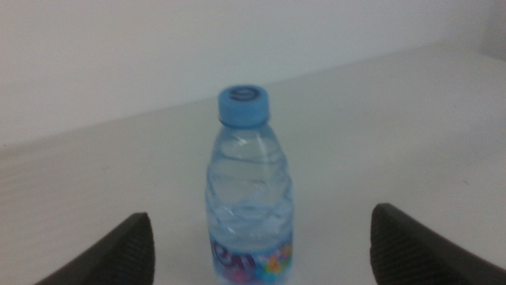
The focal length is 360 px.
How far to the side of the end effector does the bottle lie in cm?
0.7 centimetres left
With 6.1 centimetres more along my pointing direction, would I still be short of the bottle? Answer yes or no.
yes
